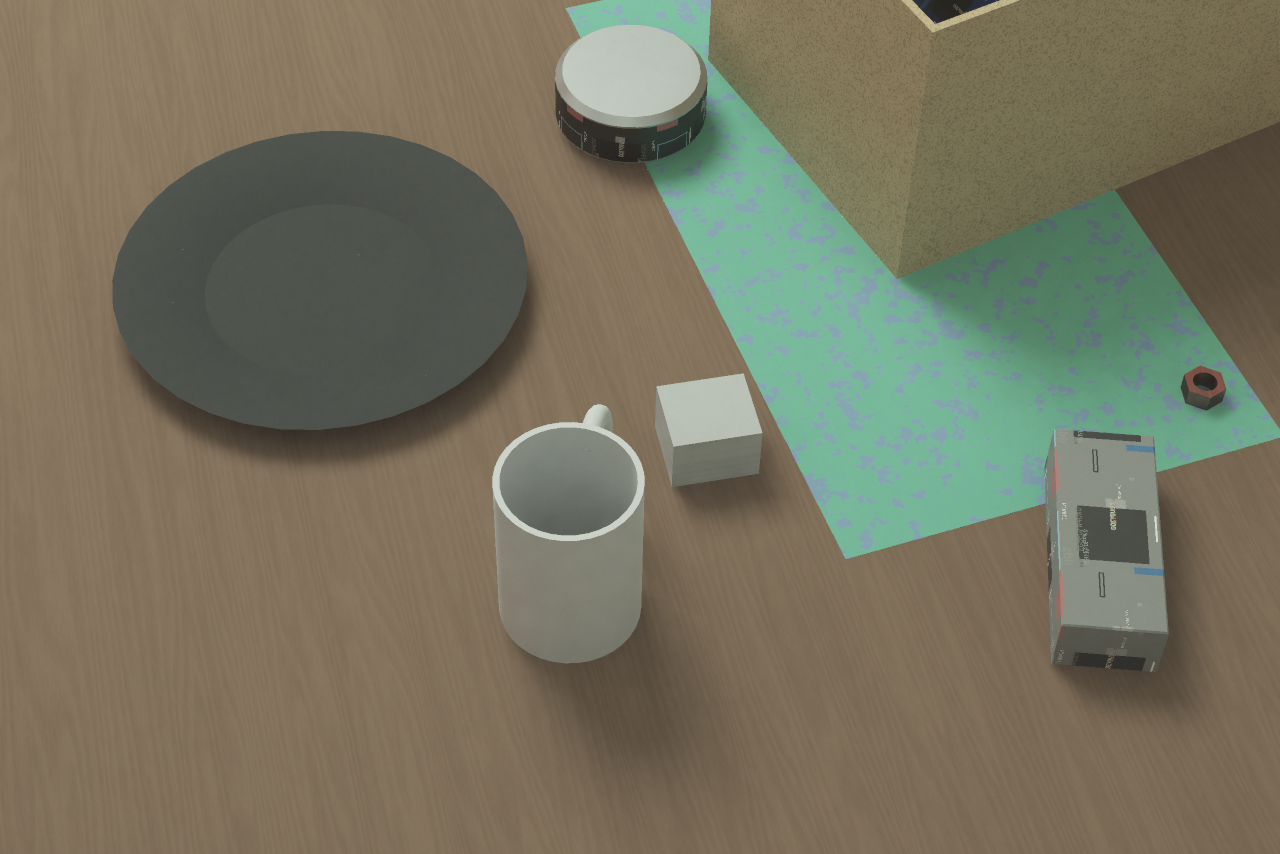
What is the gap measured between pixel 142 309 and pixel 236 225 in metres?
0.080

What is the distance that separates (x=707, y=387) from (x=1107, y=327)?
8.92 inches

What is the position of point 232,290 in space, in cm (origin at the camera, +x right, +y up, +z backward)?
(-21.4, 7.2, -121.2)

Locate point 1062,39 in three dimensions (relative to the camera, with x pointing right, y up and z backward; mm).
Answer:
(212, 194, -1156)

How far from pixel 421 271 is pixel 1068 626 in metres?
0.396

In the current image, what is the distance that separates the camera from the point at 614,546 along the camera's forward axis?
101.1 centimetres

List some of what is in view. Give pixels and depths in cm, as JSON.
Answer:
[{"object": "mug", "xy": [569, 574], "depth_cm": 101.6}, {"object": "block", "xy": [708, 430], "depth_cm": 111.9}]

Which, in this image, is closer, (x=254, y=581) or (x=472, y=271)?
(x=254, y=581)

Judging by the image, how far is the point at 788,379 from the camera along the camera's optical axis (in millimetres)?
1183

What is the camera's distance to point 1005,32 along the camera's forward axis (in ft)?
3.702

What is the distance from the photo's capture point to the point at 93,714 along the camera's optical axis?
1.047 meters

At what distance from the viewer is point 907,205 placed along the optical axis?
118.8 centimetres

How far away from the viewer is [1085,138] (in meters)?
1.227

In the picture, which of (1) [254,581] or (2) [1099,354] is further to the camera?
(2) [1099,354]

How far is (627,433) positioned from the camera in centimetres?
115.8

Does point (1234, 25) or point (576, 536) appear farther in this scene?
point (1234, 25)

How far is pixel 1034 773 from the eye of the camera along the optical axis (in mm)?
1034

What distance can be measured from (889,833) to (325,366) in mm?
380
